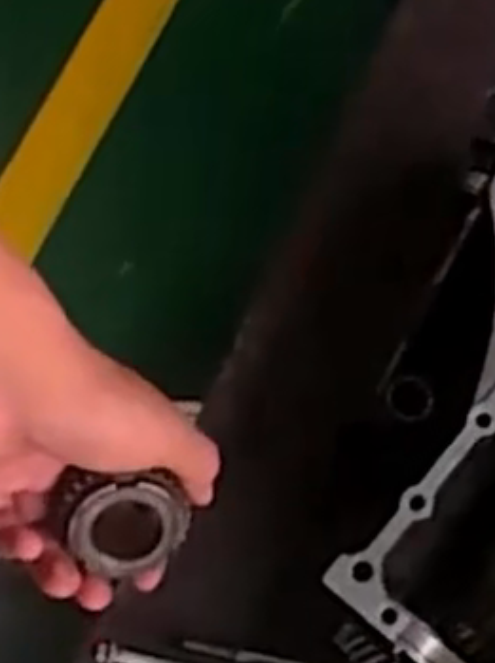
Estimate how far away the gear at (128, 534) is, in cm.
56.2
